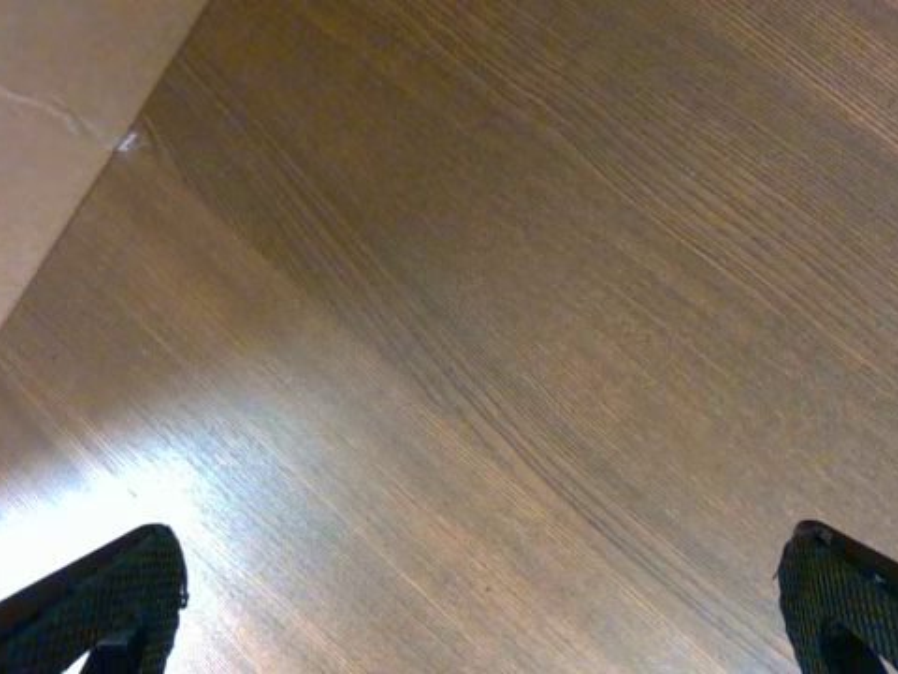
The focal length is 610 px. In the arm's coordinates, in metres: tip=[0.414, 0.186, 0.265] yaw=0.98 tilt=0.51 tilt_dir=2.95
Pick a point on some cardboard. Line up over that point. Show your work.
Cardboard: pixel (23, 75)
Going straight down, the gripper lands at: (585, 400)
Gap right in the picture: about -0.331 m
Gap up in the picture: about 0.192 m
Picture right, in the arm's axes = (cos(yaw), sin(yaw)) = (cos(0.98), sin(0.98)) = (0.557, 0.830)
Picture up, in the arm's axes = (-sin(yaw), cos(yaw)) = (-0.830, 0.557)
Move = gap right * picture right + gap up * picture up = -0.331 * (0.557, 0.830) + 0.192 * (-0.830, 0.557) = (-0.344, -0.168) m
New position = tip + move = (0.414, 0.186) + (-0.344, -0.168) = (0.070, 0.018) m
Distance to move = sqrt((-0.344)^2 + (-0.168)^2) = 0.383 m
Lined up before the move (within 0.02 m)? 0.383 >= 0.02, so no
